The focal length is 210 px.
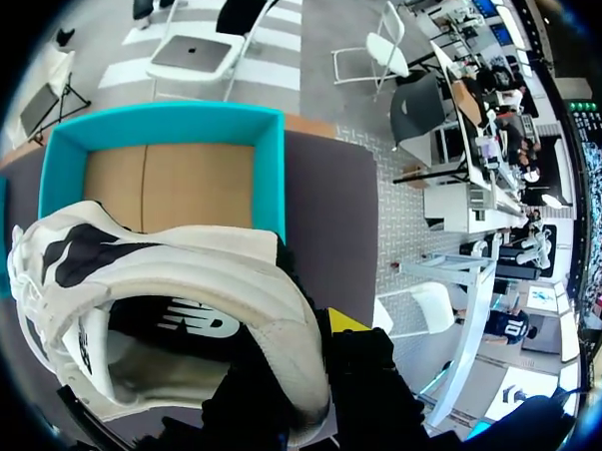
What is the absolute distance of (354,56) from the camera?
1502 mm

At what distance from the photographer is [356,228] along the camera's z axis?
49.6cm

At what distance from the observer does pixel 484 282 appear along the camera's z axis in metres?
1.006

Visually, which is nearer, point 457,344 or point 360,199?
point 360,199

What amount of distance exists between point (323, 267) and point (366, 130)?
1.466 meters

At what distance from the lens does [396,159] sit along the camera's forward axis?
1689 mm

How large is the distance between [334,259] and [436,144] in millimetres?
2463

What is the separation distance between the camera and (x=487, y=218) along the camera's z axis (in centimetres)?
178.4

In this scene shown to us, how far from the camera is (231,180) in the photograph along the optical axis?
35.8 centimetres

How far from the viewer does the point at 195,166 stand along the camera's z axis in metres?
0.328

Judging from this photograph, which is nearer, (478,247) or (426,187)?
(426,187)

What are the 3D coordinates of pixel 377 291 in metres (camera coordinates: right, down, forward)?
(0.628, 0.545, 1.586)

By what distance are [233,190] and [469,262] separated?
6.042 feet

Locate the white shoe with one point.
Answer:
(180, 277)

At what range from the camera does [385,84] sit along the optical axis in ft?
5.499

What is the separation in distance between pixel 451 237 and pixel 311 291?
2624 mm

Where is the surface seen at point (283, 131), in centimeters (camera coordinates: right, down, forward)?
(-2.5, -12.5, 25.9)

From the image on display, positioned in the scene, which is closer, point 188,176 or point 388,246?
point 188,176
